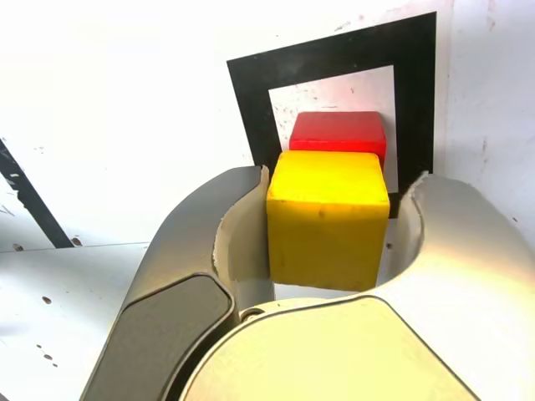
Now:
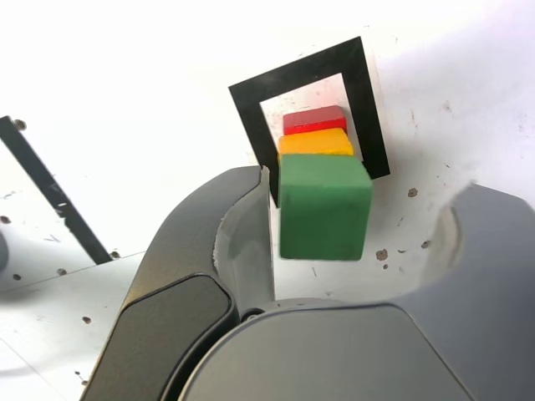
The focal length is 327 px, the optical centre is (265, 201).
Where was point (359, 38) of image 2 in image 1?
[433, 14]
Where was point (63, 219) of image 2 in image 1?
[16, 192]
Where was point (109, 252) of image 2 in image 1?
[70, 238]
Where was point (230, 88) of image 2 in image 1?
[229, 62]
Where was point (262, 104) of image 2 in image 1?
[271, 92]
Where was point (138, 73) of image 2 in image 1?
[105, 21]
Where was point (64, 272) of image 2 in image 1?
[21, 248]
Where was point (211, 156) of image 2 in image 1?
[196, 150]
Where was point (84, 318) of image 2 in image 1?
[43, 298]
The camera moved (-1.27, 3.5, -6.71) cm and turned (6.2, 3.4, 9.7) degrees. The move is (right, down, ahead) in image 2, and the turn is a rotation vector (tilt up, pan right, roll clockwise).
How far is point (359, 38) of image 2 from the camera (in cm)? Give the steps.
Same point in image 1: (433, 14)
Lens distortion: small
With the camera's turn undone = (433, 14) rotated by (-6.2, -3.4, -9.7) degrees = (373, 41)
Shift in x = 373 - 359 = 14 px
Pixels from centre = 373 - 265 = 108 px
Depth = (focal length * move right - pixels from centre * move ahead) / shift = (327 * (-1.27) - 108 * (-6.71)) / 14 = (-415.29 - (-724.68)) / 14 = 309.39 / 14 = 22.1 cm
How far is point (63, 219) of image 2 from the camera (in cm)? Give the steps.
Same point in image 1: (16, 192)
Lens distortion: small
With the camera's turn undone = (16, 192) rotated by (-6.2, -3.4, -9.7) degrees = (-14, 274)
Shift in x = -14 - 63 = -77 px
Pixels from centre = -14 - 265 = -279 px
Depth = (focal length * move right - pixels from centre * move ahead) / shift = (327 * (-1.27) - (-279) * (-6.71)) / (-77) = (-415.29 - 1872.09) / (-77) = -2287.38 / (-77) = 29.7 cm
